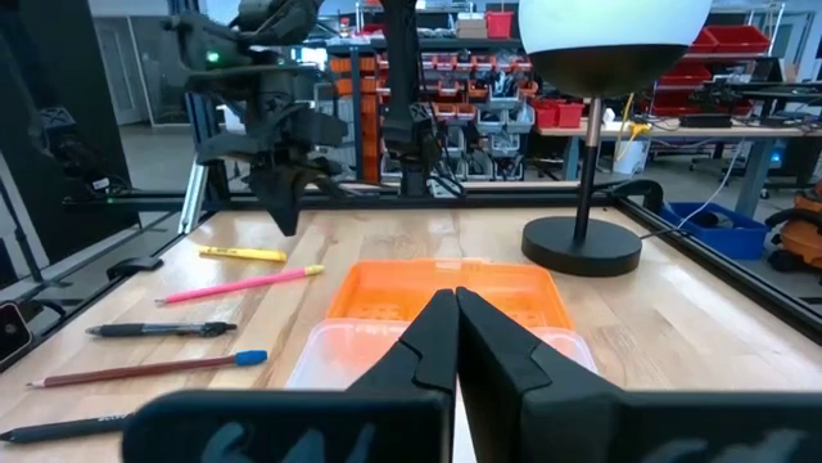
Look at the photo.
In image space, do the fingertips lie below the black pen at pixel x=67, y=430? Nope.
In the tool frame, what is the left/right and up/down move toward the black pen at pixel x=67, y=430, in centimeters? Left: 25 centimeters and down: 17 centimeters.
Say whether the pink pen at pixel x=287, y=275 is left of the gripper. Yep.
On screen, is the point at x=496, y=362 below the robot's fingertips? Yep.
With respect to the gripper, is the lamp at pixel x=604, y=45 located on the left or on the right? Right.
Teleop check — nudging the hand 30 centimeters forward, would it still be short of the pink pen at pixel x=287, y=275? Yep.
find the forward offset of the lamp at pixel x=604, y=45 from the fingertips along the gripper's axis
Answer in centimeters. 37 centimeters.
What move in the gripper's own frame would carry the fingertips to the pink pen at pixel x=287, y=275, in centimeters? Left: 17 centimeters, down: 17 centimeters and forward: 36 centimeters.
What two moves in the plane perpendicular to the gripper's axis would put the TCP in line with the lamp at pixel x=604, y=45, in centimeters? Right: 18 centimeters and up: 9 centimeters.
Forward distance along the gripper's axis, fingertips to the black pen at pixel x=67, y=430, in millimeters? 124 millimeters.
